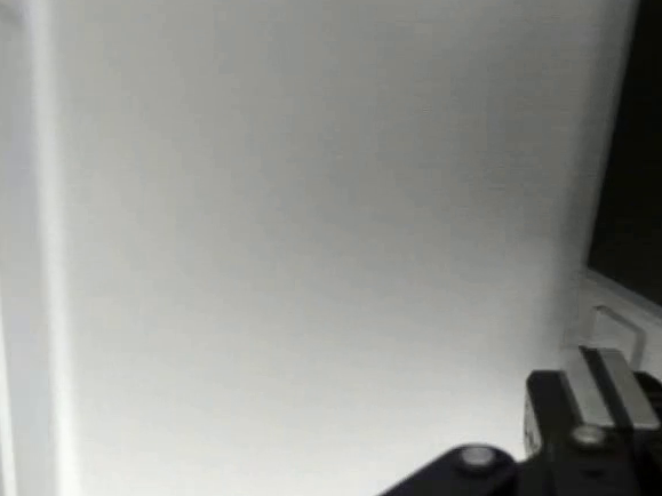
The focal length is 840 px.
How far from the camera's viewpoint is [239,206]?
0.850ft

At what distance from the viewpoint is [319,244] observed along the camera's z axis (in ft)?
0.899

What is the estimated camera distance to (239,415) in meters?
0.282

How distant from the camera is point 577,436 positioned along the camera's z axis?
0.412ft

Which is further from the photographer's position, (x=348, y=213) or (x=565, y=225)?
(x=565, y=225)

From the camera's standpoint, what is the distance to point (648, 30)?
11.64 inches

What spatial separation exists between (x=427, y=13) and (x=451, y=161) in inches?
1.94

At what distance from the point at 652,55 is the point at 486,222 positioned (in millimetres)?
84

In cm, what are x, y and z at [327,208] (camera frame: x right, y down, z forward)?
(-0.1, -1.2, 27.1)

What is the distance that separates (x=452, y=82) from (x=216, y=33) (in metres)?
0.078

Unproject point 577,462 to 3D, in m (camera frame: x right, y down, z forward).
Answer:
(0.036, 0.032, 0.118)

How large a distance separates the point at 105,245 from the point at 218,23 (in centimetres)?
6.9

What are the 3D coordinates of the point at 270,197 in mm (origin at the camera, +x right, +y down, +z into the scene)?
(-18, -15, 262)

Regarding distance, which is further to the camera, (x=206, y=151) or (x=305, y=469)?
(x=305, y=469)

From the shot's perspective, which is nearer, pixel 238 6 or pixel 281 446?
pixel 238 6

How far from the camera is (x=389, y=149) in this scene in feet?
0.898

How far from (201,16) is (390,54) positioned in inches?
2.30

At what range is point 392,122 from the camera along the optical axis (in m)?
0.272

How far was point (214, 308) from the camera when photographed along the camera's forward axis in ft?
0.874

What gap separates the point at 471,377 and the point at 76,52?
7.09 inches

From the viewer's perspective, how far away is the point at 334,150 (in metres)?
0.267
